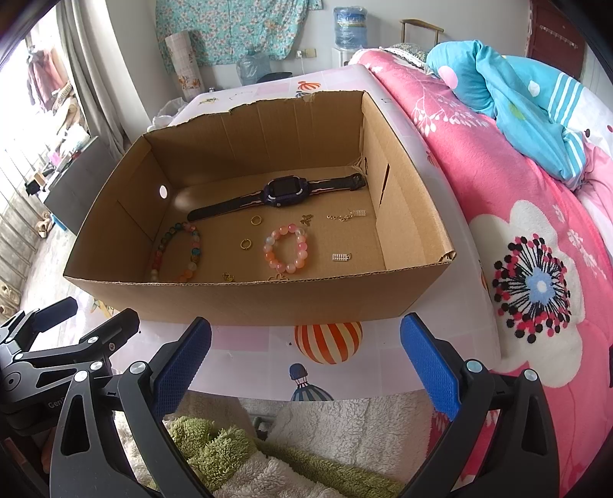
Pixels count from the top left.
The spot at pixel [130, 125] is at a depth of 123.9 cm.
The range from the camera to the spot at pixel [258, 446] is 20.6 cm.
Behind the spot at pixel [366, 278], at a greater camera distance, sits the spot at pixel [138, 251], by 13.2 cm.
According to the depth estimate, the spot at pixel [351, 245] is 24.4 cm from the camera.
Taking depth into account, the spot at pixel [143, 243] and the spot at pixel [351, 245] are 25.7 cm apart.
